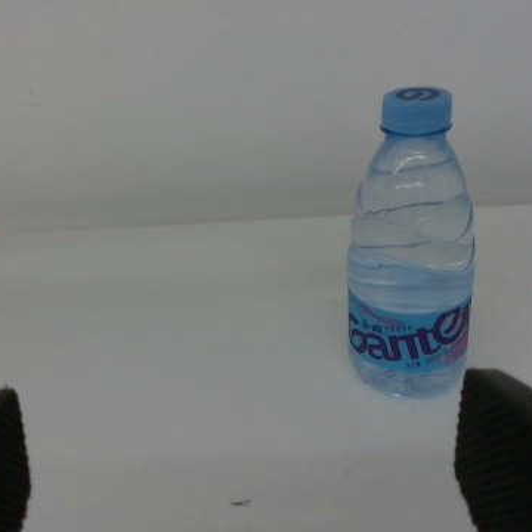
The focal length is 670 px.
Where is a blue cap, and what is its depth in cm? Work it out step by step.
Position in the image: (417, 105)
Edge pixels: (383, 111), (451, 111)
Span in the image = 451 - 383 = 68 px
Actual span: about 3.0 cm
Depth = focal length * actual span / span in the image = 670 * 3.0 / 68 = 29.6 cm
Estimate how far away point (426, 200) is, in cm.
32.1
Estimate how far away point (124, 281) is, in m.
0.527
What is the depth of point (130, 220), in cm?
67.2
